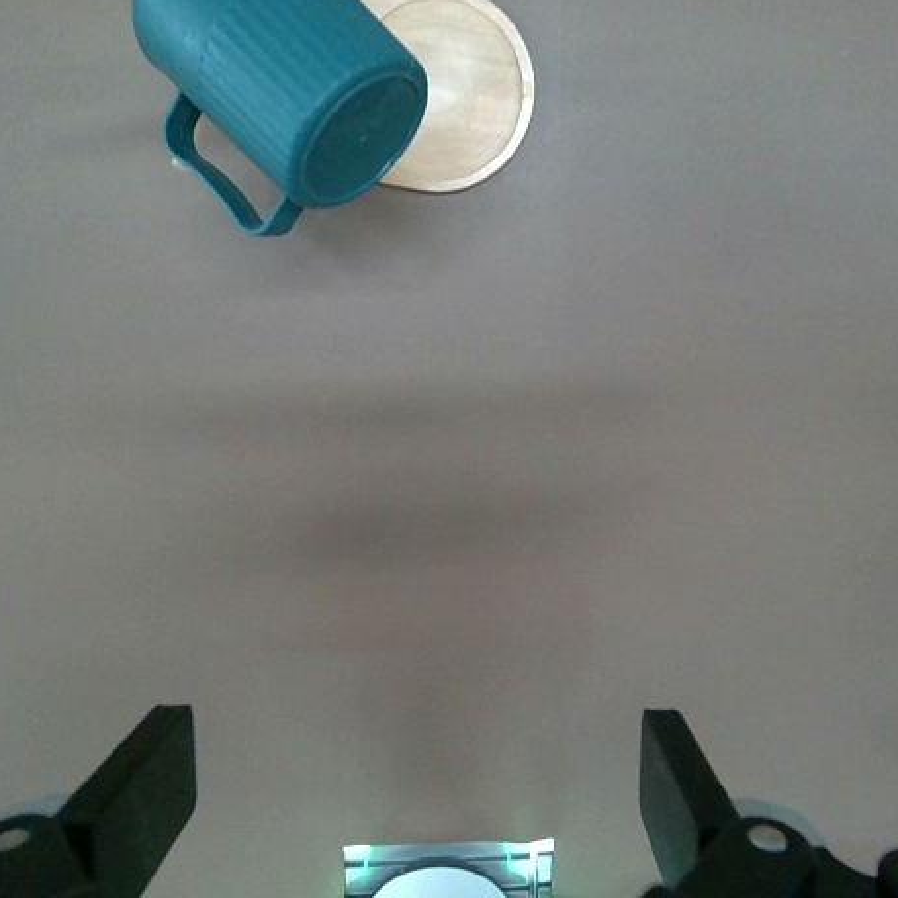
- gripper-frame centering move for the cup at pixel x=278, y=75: left 0.063 metres and up 0.189 metres
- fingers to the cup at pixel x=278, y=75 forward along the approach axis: 0.142 metres
